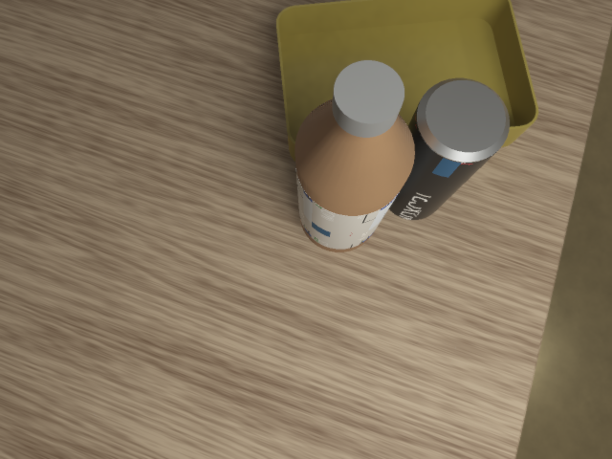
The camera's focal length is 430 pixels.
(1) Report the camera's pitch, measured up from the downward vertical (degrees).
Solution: 14
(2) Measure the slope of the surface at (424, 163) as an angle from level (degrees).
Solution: 90
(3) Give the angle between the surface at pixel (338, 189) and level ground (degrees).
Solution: 62
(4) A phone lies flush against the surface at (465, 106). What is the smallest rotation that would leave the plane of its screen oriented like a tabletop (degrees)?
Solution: 0
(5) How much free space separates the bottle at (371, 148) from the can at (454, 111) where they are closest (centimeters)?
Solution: 0.6
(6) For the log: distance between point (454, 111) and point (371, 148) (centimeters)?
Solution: 7.3
